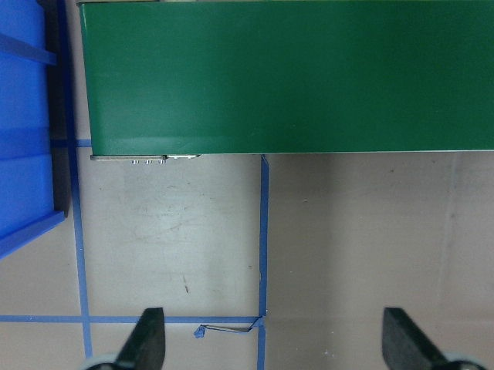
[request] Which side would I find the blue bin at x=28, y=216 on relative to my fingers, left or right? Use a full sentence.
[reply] To bring the tool in line with the blue bin, nudge it left.
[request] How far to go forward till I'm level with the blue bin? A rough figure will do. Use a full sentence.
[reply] For the fingertips to be even with the blue bin, the arm must advance 23 centimetres.
